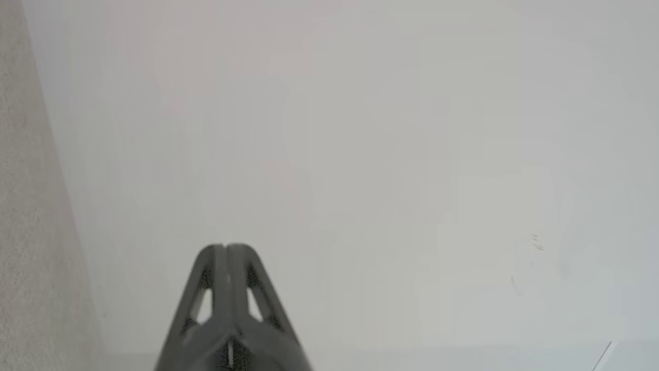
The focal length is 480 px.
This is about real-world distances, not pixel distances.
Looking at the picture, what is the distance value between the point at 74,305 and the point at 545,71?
19.89 inches

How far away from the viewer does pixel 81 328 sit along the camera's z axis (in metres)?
0.434

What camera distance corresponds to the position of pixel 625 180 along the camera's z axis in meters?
0.599

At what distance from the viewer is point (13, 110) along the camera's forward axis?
29.1 cm

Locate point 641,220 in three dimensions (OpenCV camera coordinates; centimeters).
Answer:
(35.8, 4.0, 63.6)

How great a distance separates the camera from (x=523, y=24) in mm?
491

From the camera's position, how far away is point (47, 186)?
35.5cm

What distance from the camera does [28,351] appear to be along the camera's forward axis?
298 millimetres

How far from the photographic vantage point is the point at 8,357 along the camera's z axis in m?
0.268

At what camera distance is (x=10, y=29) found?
29.2cm

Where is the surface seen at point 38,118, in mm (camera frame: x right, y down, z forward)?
(-222, -53, 335)

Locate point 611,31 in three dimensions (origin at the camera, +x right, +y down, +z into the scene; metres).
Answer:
(0.258, -0.144, 0.502)

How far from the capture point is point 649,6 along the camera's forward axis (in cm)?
49.5
